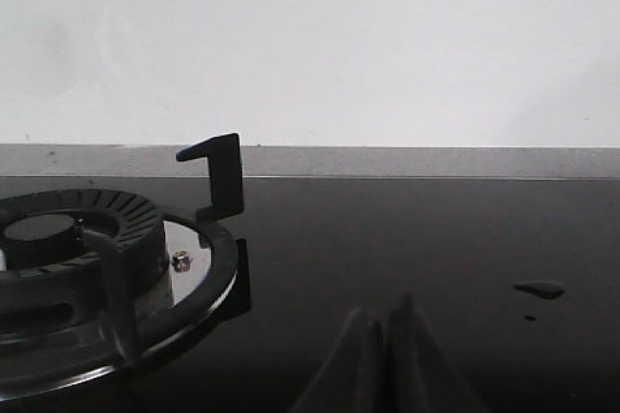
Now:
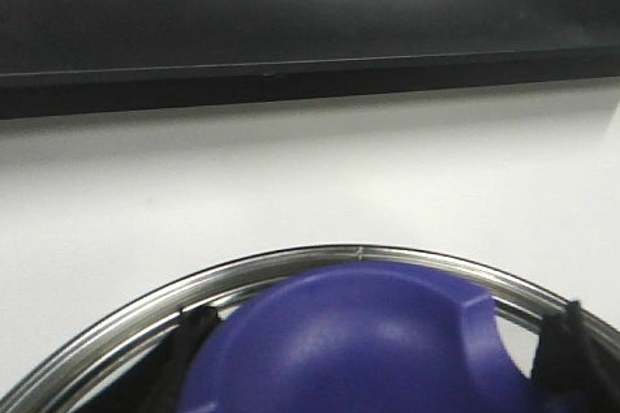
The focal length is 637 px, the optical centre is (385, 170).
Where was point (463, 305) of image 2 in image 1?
out of view
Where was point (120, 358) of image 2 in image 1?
out of view
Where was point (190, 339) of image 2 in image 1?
on the gripper
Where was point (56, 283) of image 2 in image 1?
out of view
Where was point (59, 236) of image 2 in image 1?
out of view
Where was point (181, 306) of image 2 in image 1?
out of view
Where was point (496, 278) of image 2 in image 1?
out of view
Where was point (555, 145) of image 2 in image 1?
out of view
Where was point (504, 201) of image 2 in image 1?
out of view
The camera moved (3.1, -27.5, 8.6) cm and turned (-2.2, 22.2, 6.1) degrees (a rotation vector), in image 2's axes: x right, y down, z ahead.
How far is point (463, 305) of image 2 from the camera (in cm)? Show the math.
Same point in image 1: out of view, so can't triangulate
Depth by eye: about 10.0 cm
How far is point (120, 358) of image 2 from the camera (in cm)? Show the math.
Same point in image 1: out of view, so can't triangulate
Depth by eye: about 15.5 cm
